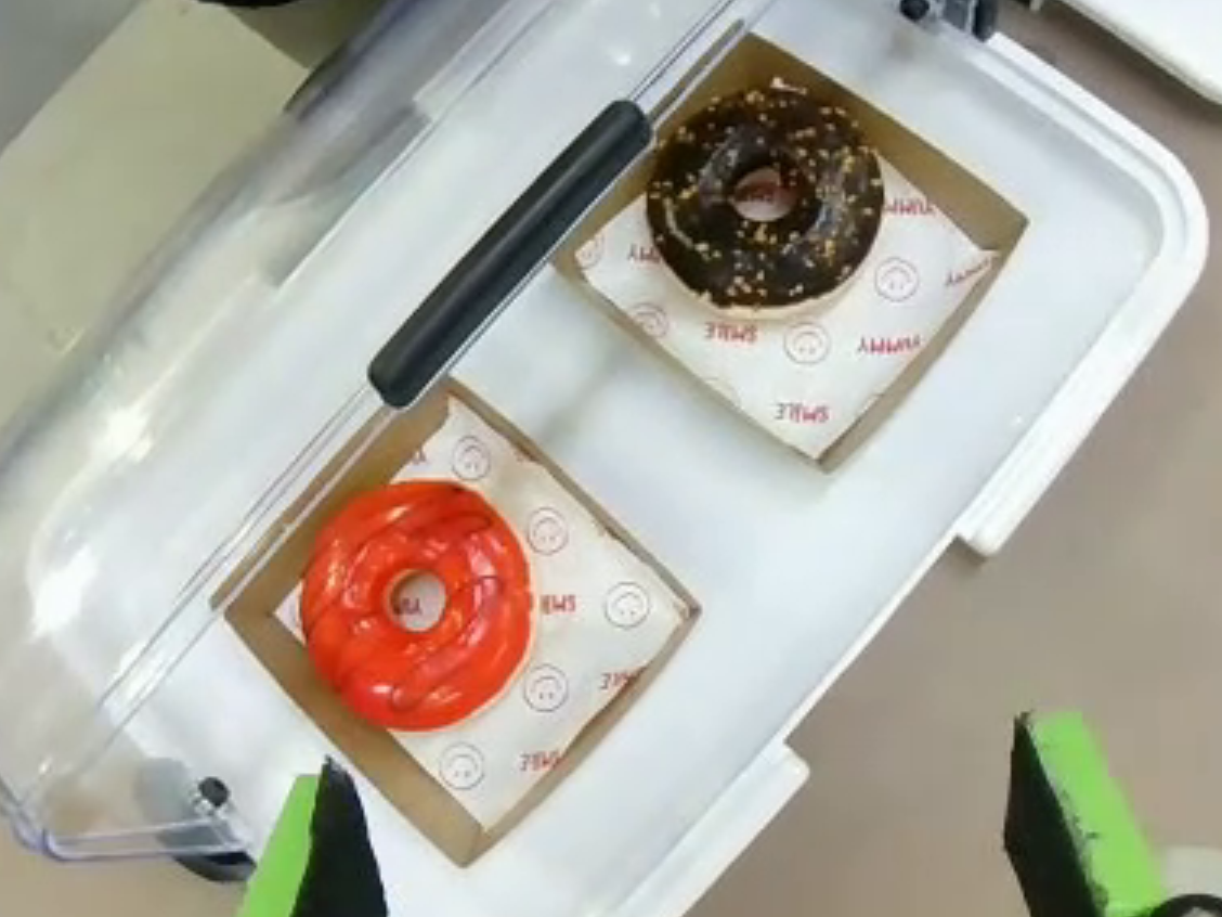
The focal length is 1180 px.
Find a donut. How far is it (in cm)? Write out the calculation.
Pixel: (411, 681)
Opposite edges: (416, 482), (416, 730)
Apparent size = 730 - 482 = 248 px
Actual size ~ 9.3 cm
Depth = focal length * actual size / apparent size = 1180 * 9.3 / 248 = 44.2 cm
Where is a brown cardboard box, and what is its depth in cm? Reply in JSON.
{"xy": [388, 769], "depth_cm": 43.0}
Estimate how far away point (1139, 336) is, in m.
0.42
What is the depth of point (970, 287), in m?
0.44
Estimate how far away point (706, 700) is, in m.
0.43
